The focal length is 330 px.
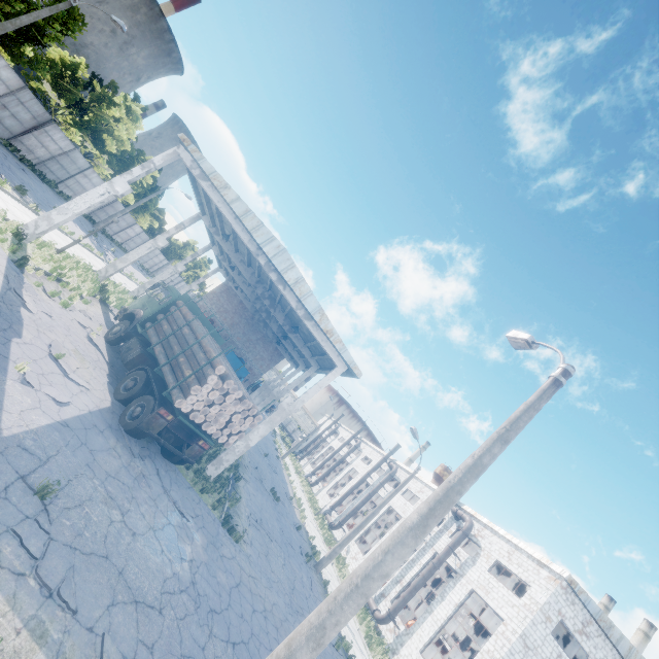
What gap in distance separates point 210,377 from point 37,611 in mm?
6145

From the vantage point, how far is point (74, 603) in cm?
515

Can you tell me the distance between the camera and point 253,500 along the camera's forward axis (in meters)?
18.2

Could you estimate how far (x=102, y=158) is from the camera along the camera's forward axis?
3612 cm

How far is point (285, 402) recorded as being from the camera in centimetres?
1564

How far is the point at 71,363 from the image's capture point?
10.4m

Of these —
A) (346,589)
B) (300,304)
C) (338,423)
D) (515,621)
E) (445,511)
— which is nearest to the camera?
(346,589)

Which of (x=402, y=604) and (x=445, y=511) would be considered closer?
(x=445, y=511)

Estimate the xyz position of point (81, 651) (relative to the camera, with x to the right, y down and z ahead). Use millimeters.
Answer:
(-3602, 4681, 4793)

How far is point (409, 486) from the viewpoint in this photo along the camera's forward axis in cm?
3584

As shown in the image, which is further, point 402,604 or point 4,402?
point 402,604

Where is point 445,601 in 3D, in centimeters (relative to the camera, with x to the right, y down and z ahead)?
(790, 1858, 2248)

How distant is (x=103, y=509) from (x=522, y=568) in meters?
25.0

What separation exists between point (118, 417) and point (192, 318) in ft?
13.9

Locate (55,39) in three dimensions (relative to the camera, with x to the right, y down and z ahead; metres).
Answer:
(-18.01, -19.02, 21.62)

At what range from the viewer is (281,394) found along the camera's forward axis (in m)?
22.5

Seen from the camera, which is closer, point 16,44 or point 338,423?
point 16,44

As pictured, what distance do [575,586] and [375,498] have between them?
76.5 feet

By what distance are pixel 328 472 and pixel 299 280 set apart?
135 feet

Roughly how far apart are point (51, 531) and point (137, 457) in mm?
4511

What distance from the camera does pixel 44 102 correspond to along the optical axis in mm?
25609

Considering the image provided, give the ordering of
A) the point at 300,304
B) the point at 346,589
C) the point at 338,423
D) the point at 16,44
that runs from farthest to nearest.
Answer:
the point at 338,423
the point at 16,44
the point at 300,304
the point at 346,589

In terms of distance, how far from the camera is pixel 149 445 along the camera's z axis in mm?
11391
